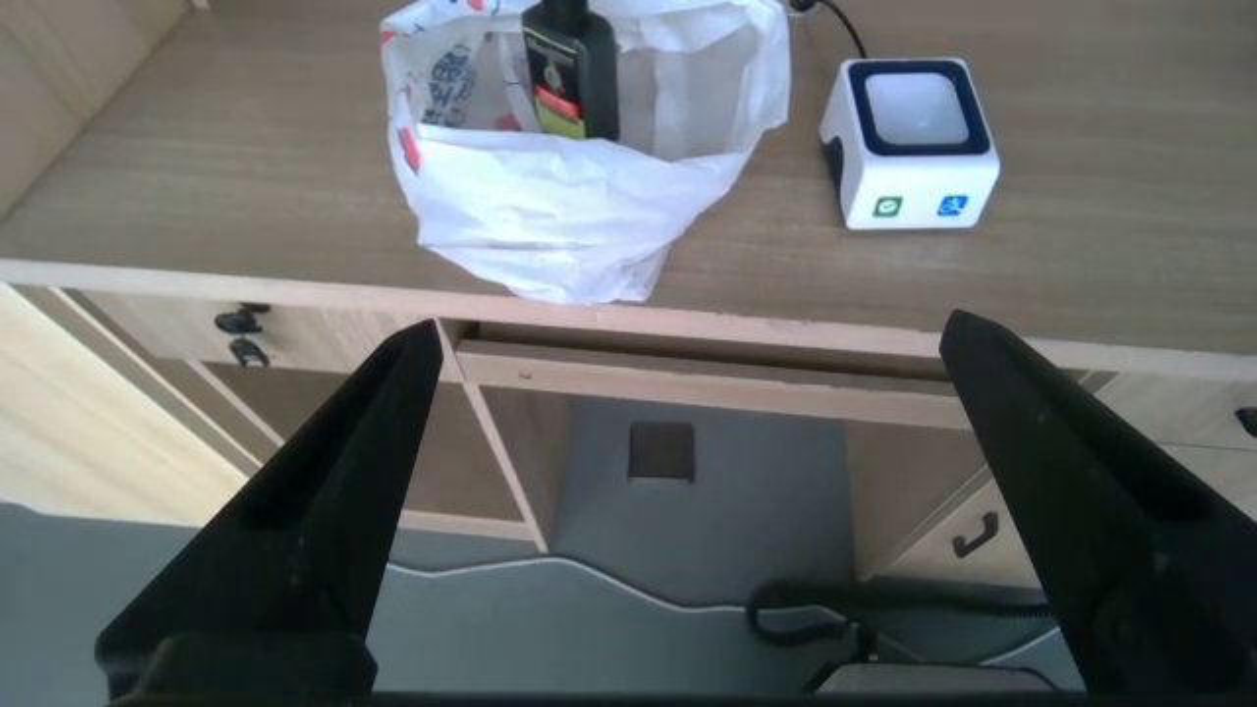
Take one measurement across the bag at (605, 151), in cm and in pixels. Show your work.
Real span ≈ 22.9 cm
Opposite edges: (389, 151), (751, 151)
Span in the image = 751 - 389 = 362 px
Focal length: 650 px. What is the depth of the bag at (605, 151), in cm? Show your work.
Depth = focal length · real span / span in the image = 650 · 22.9 / 362 = 41.1 cm
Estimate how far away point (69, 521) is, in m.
1.12
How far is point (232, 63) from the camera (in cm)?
57.2
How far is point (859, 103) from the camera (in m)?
0.44
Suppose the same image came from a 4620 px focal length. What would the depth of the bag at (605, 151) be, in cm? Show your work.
Depth = focal length · real span / span in the image = 4620 · 22.9 / 362 = 292.3 cm
